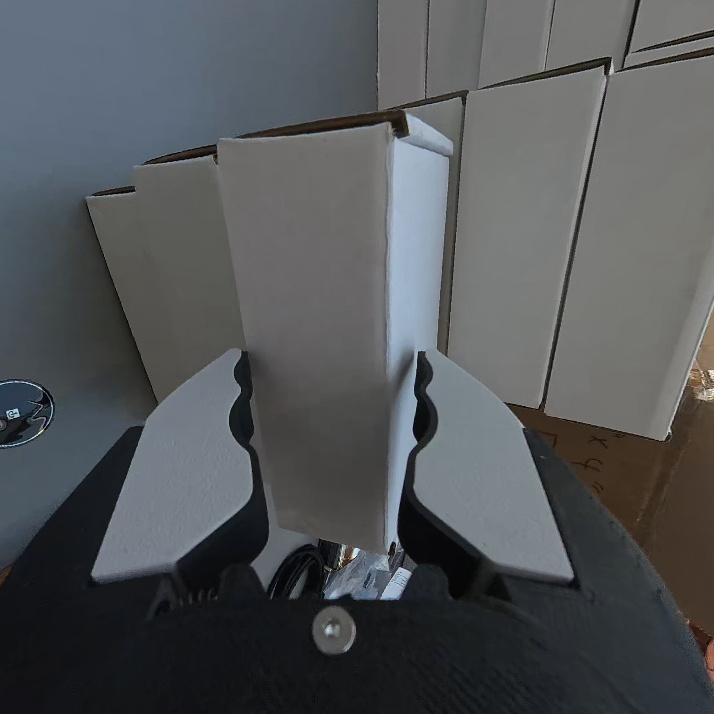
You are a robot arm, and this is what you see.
1. What distance separates the brown cardboard sheet located at (673, 481) from the camera?
1: 26.1 centimetres
2: 16.7 centimetres
3: 63.4 centimetres
4: 40.7 centimetres
1: 26.1 centimetres
2. I want to know how far the surface at (697, 616) is from the round black grommet cap located at (8, 412).
1: 31.0 centimetres
2: 43.8 centimetres
2: 43.8 centimetres
3. 27 centimetres — is the round black grommet cap located at (8, 412) closer than that to the camera?
1: Yes
2: No
1: Yes
4. Depth reading at the white box located at (317, 314)?
1: 40.8 centimetres
2: 11.7 centimetres
3: 21.8 centimetres
4: 6.2 centimetres
2: 11.7 centimetres
5. Find out if the surface at (584, 352) is farther than 40 centimetres from the camera
1: Yes
2: No
2: No
6. What's the camera's distance to the surface at (649, 306)?
1: 9.3 centimetres
2: 17.1 centimetres
2: 17.1 centimetres
7. Is the surface at (654, 288) in excess of 10 centimetres from the lens?
1: Yes
2: No
1: Yes
